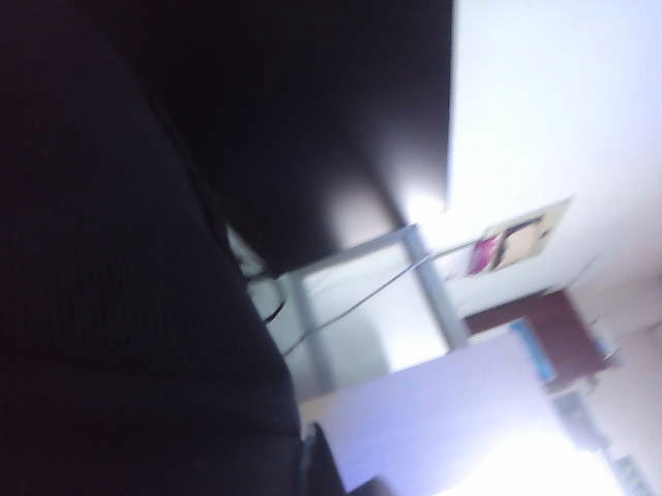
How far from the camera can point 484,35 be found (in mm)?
700

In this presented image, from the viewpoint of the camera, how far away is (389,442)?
0.76m

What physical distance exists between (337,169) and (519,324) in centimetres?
169.3

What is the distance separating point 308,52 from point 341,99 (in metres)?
0.08

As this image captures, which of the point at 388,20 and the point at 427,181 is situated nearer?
the point at 388,20

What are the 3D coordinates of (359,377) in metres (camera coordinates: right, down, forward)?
(0.033, 0.218, 0.794)

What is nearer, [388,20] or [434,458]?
[388,20]

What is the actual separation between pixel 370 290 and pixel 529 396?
354 millimetres

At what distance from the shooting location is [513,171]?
1.09m

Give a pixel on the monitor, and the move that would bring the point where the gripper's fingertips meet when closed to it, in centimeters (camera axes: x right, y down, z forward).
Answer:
[341, 124], offset (1.2, -18.2, 44.6)

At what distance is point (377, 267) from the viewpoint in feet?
3.21

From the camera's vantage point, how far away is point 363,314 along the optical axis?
95.2 cm

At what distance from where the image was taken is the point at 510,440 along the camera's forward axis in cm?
72.8

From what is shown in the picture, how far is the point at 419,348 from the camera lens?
805mm

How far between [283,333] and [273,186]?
0.43 meters

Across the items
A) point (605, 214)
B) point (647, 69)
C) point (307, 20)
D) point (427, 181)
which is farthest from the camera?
point (605, 214)

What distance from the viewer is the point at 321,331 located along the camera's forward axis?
37.50 inches

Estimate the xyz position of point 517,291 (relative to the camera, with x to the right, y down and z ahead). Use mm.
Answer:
(715, 172, 1892)
